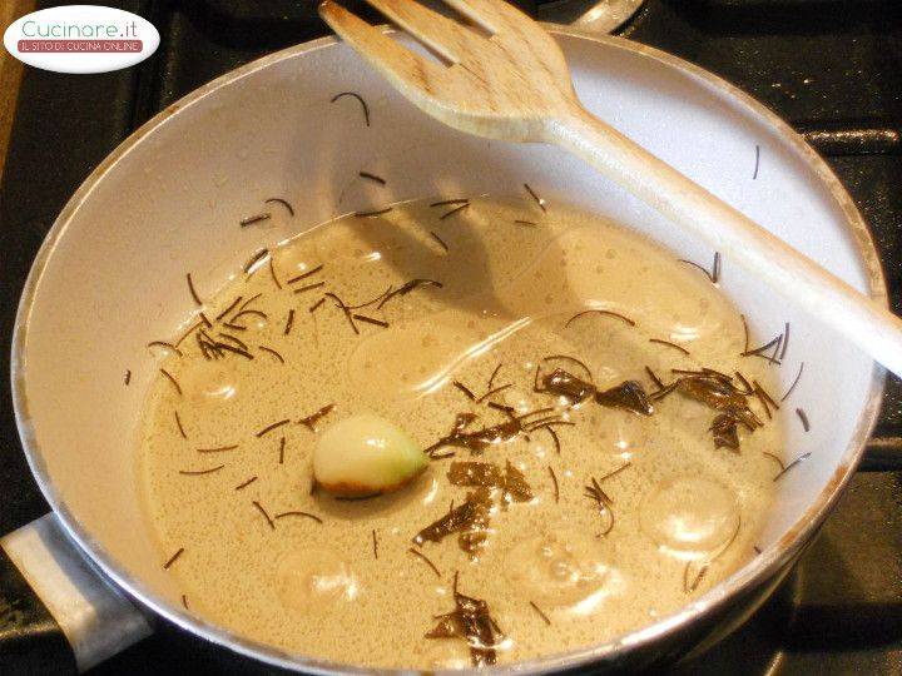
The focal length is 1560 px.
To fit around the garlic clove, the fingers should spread 2.2 cm.
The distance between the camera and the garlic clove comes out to 41.7 cm.
